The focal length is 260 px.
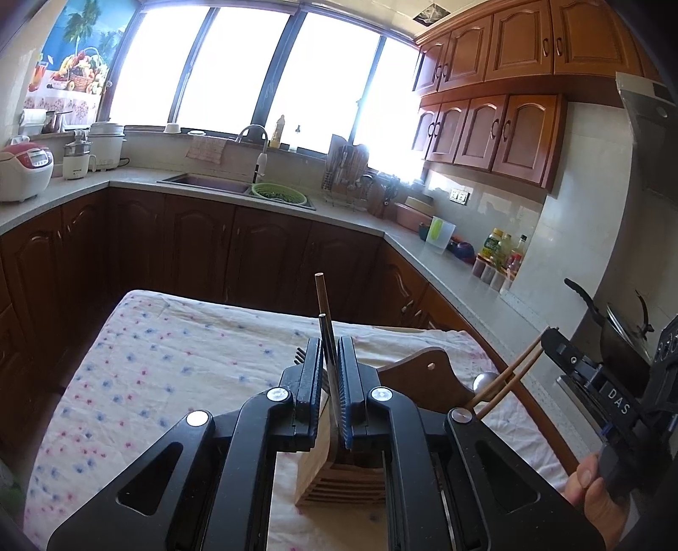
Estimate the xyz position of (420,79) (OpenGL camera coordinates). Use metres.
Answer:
(0.640, 1.341, -1.303)

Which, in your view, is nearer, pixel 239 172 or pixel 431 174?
pixel 239 172

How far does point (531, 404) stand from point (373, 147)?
184.9cm

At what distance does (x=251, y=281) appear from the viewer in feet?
4.15

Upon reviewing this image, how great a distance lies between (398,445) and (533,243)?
102.1 cm

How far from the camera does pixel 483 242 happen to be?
48.88 inches

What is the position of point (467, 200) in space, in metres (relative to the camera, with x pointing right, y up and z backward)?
(0.884, 0.487, -1.415)

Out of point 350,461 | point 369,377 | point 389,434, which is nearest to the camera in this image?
point 389,434

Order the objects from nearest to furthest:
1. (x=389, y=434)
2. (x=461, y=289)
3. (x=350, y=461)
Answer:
1. (x=389, y=434)
2. (x=350, y=461)
3. (x=461, y=289)

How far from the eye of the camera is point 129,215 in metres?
0.98

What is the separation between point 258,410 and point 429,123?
72.05 inches

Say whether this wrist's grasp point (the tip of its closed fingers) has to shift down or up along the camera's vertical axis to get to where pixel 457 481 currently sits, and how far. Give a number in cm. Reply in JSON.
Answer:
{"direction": "down", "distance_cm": 1.7}

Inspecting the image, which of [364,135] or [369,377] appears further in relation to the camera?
[364,135]

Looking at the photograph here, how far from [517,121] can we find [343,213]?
101.6 centimetres

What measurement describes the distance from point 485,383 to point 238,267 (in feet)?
3.86

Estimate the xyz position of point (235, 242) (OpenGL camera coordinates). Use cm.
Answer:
(-42.2, 16.7, -115.9)

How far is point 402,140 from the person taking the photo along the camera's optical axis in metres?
1.70

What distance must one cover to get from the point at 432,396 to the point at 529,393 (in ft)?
1.42

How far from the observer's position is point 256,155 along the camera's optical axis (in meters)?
1.47

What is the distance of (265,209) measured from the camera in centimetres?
111.5

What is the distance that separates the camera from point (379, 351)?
1.509 feet

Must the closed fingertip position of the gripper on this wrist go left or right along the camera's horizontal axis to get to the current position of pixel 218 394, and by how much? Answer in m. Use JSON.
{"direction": "left", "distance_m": 0.136}

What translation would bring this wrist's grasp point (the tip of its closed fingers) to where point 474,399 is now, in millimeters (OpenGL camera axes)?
(137, -77, -63)

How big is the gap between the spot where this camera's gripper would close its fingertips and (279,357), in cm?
27.5

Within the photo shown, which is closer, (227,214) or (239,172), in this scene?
(227,214)

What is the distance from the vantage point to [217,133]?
1496 millimetres

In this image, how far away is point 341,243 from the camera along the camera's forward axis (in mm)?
1250
